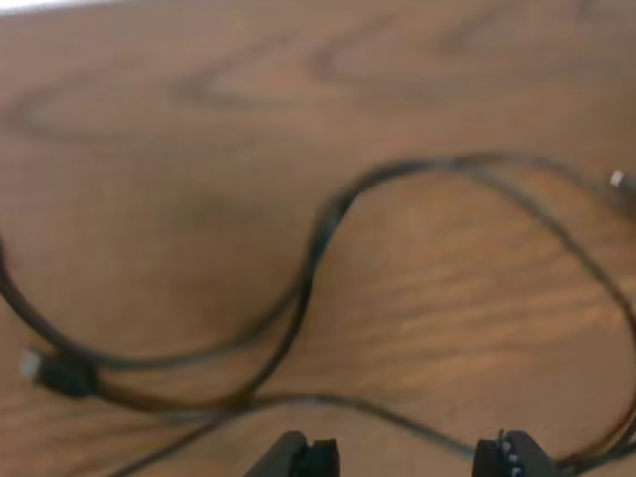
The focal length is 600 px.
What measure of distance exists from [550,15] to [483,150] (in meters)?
0.165

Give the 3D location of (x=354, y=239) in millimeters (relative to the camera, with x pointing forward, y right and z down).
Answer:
(382, 24, 1)

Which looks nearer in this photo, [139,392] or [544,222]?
[139,392]

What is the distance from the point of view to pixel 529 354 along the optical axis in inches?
13.60

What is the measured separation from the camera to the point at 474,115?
43.4 centimetres

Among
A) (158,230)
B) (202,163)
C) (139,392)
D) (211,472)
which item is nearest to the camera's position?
(211,472)

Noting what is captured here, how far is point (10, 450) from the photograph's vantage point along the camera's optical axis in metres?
0.319

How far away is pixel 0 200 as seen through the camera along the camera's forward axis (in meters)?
0.390

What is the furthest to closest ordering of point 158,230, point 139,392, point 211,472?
point 158,230 > point 139,392 > point 211,472

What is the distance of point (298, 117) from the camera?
0.428m

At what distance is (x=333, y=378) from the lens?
338 millimetres

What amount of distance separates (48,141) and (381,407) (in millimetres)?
270

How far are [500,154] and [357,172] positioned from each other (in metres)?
0.104

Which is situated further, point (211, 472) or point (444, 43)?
point (444, 43)

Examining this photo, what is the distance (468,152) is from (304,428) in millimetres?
220

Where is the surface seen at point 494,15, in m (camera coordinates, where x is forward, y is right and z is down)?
(0.486, 0.147, -0.185)

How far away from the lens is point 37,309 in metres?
0.357

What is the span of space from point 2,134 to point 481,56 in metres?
0.339

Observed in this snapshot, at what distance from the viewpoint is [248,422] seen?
1.071 feet

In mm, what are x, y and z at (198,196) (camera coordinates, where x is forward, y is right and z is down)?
(394, -73, -26)

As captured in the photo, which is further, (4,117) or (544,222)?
(4,117)

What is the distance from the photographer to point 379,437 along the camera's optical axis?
323mm

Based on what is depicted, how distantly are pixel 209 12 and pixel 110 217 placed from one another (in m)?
0.186
